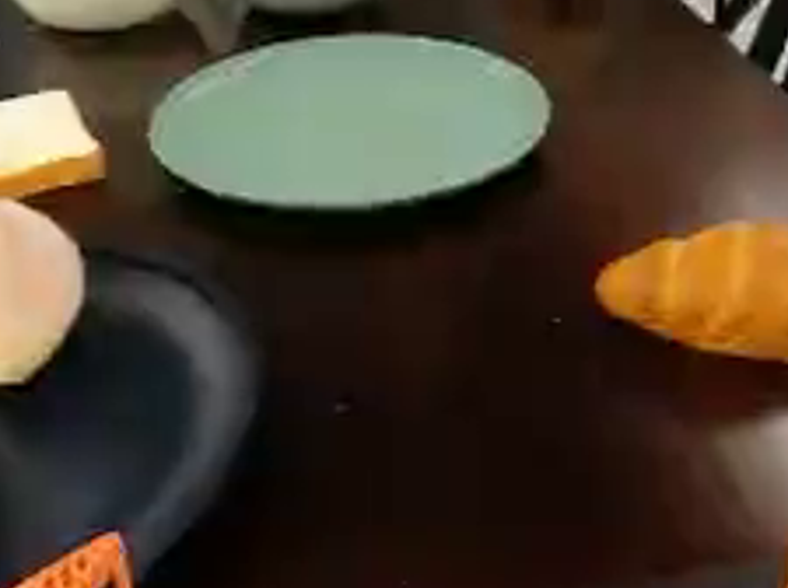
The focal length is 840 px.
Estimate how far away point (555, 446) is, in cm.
32.9
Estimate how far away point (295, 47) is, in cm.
60.8
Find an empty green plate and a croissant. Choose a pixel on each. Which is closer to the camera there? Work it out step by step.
Empty green plate: at (355, 124), depth ≈ 53.9 cm
Croissant: at (758, 295), depth ≈ 35.1 cm
Compare the depths: 35.1 < 53.9
Closer to the camera: croissant
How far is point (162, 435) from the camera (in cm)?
31.1
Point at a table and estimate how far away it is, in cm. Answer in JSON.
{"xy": [446, 376], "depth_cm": 36.2}
